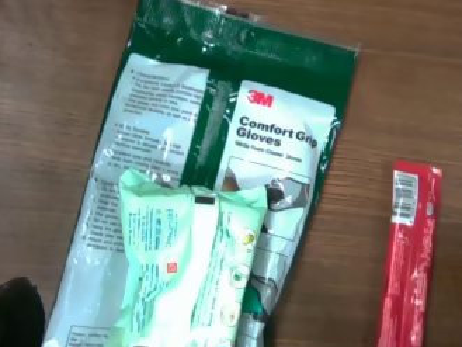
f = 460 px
### Should the end effector go left or right so it's aligned with the green glove packet near (238, 141)? Use a full sentence.
Measured against the claw, the green glove packet near (238, 141) lies left.

### Would a 40 cm advance of the TCP along its approach vector fall short of the green glove packet near (238, 141)? Yes or no?
no

